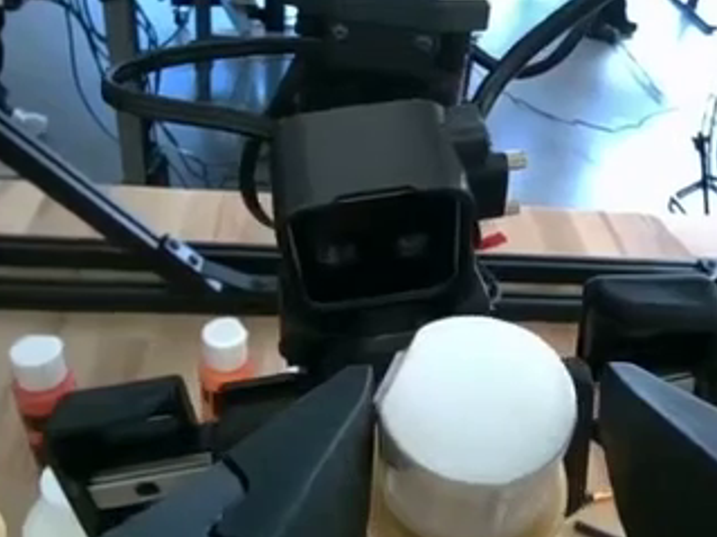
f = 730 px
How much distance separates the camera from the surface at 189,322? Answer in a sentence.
That's 61 centimetres.

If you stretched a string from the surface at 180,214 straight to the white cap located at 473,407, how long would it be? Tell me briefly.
~66 centimetres

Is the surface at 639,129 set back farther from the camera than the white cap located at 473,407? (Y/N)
Y

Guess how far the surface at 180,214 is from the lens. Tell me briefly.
Roughly 72 centimetres from the viewpoint.

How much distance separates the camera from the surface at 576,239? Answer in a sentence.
That's 72 centimetres.

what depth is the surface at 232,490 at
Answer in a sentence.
The camera is 7 centimetres from the surface at 232,490.

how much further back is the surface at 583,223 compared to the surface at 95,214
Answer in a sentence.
The gap is 19 centimetres.

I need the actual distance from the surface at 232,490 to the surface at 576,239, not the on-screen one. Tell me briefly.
roughly 69 centimetres

